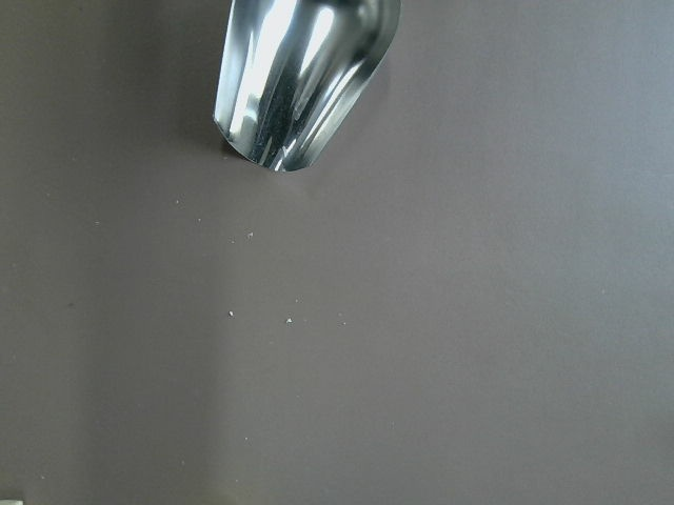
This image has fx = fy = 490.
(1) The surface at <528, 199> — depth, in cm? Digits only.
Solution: 34.0
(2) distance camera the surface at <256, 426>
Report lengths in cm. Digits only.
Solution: 33.8
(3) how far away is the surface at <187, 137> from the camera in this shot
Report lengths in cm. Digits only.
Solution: 32.4
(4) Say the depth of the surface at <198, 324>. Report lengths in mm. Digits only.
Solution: 331
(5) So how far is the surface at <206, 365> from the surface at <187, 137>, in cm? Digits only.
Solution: 15.5
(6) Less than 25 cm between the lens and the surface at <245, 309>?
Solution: No
